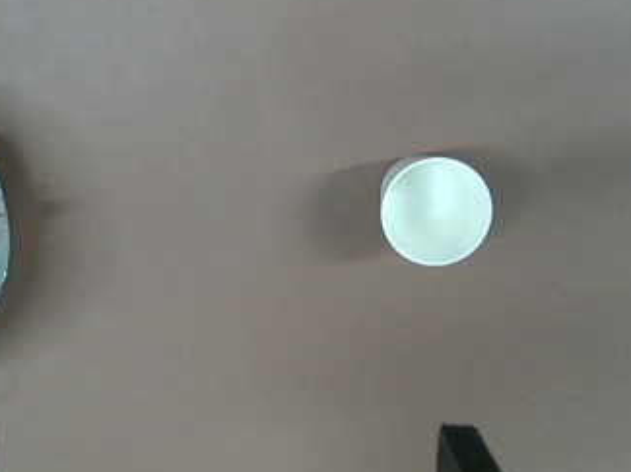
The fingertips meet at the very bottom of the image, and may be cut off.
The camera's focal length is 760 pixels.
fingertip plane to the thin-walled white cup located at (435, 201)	40 cm.
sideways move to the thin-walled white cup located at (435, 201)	Right: 14 cm.
